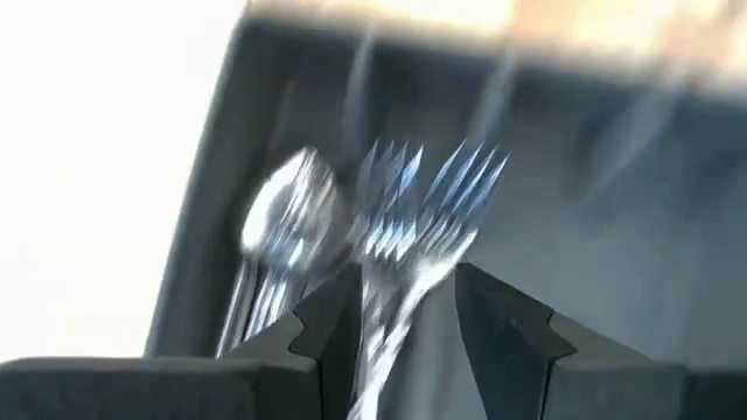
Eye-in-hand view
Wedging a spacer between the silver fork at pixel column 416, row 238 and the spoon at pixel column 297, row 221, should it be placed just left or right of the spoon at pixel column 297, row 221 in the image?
right

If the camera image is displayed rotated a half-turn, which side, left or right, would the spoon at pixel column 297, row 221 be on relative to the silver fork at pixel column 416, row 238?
right

